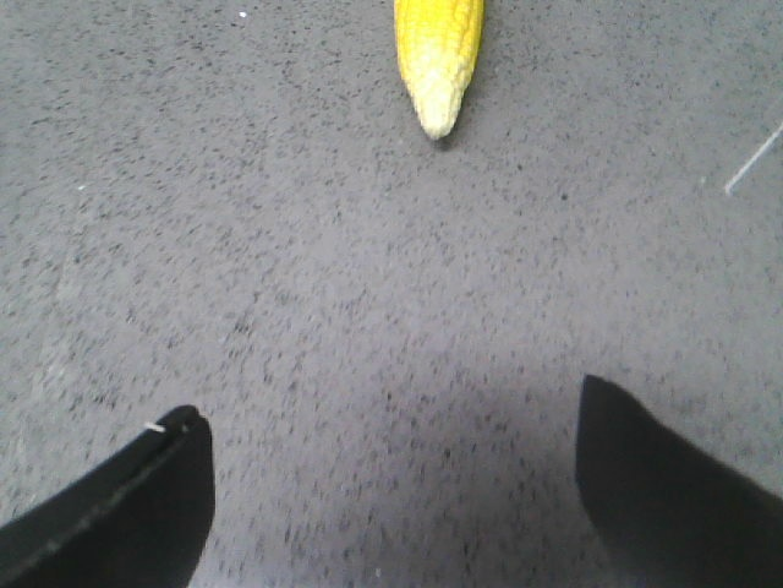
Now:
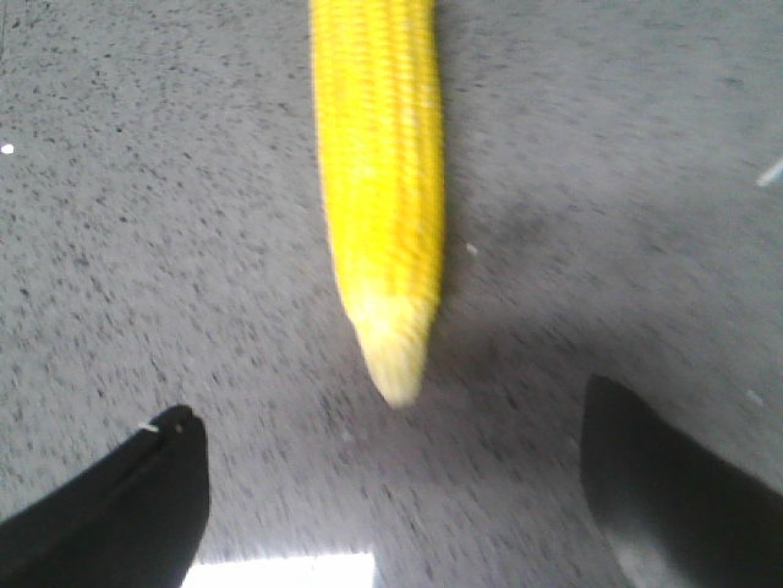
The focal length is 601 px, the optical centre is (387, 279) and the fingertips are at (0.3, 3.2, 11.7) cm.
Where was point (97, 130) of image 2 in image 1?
out of view
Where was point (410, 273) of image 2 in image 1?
[458, 38]
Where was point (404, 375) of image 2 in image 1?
[445, 110]
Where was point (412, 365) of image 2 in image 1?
[452, 105]
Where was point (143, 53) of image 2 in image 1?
out of view
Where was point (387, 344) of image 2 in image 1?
[436, 87]
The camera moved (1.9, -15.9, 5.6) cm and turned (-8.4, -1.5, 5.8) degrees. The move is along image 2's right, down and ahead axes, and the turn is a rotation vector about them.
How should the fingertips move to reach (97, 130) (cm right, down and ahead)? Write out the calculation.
In image 1: out of view, so can't triangulate
Depth ≈ 27.2 cm
Right of the camera = (x - centre x) · depth / focal length = (97 - 387) · 27.2 / 601 = -13.1 cm
Down from the camera = (y - centre y) · depth / focal length = (130 - 279) · 27.2 / 601 = -6.7 cm
Offset = (right, down, depth) - fingertips = (-13.1, -6.7, 27.2) - (0.3, 3.2, 11.7) = (-13.4, -9.9, 15.5) cm
Is that point where the fingertips would close? no
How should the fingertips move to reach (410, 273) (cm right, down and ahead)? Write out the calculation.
In image 1: (458, 38)
Lens distortion: small
With the camera's turn undone = (458, 38) rotated by (8.4, 1.5, -5.8) degrees = (449, -80)
Shift in y = -80 - 273 = -353 px
Pixels from centre = -80 - 279 = -359 px
Depth = (focal length · move down - pixels from centre · move ahead) / shift = (601 · (-15.9) - (-359) · 5.6) / (-353) = (-9555.9 - (-2010.4)) / (-353) = -7545.5 / (-353) = 21.4 cm
Right of the camera = (x - centre x) · depth / focal length = (410 - 387) · 21.4 / 601 = 0.8 cm
Down from the camera = (y - centre y) · depth / focal length = (273 - 279) · 21.4 / 601 = -0.2 cm
Offset = (right, down, depth) - fingertips = (0.8, -0.2, 21.4) - (0.3, 3.2, 11.7) = (0.5, -3.4, 9.7) cm
Is that point where the fingertips would close? no
